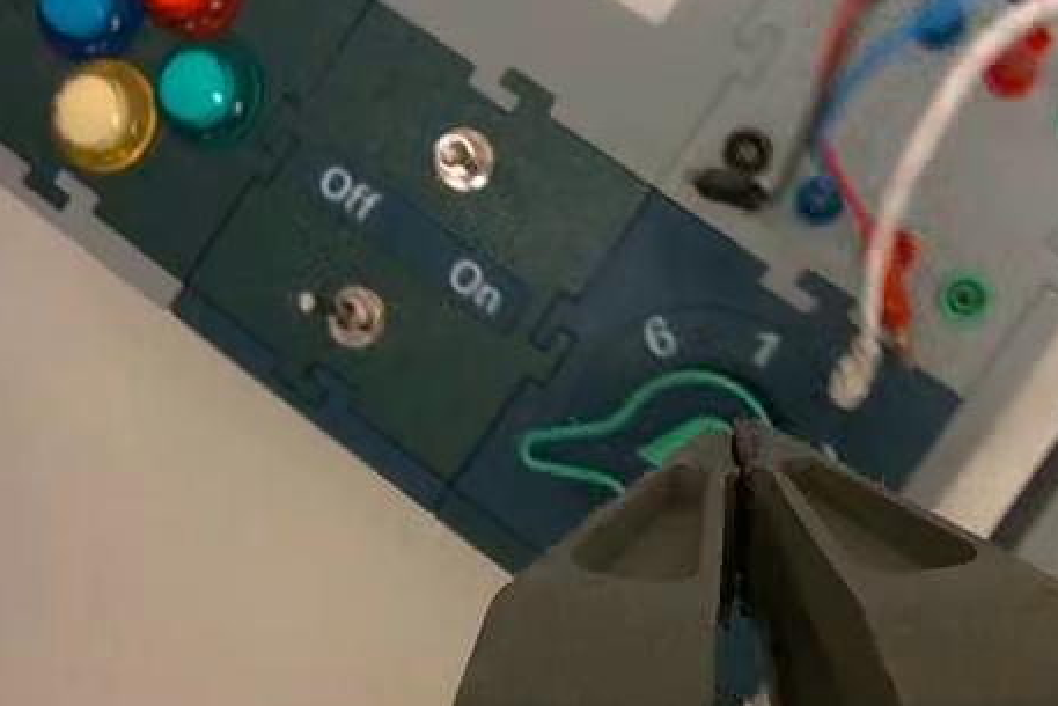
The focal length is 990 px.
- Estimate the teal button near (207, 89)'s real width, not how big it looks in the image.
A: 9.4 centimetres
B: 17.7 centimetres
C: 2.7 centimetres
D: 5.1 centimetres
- C
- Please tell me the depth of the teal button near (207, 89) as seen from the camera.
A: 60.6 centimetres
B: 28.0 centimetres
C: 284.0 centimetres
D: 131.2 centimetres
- B
